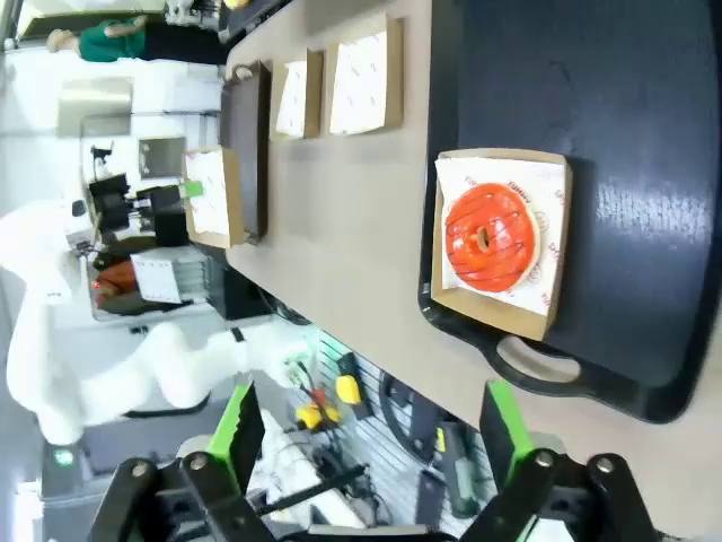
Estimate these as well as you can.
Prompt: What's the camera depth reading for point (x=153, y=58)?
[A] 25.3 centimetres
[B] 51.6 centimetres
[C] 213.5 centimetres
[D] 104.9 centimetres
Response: C

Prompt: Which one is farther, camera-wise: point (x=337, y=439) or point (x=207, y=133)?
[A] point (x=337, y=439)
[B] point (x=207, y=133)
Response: B

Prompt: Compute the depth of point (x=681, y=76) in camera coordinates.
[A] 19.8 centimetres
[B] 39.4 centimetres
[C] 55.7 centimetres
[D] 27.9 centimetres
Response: A

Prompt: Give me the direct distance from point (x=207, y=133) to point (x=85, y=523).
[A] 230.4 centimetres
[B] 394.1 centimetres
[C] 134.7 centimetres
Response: B

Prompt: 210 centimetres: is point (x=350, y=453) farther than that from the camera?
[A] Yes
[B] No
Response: B

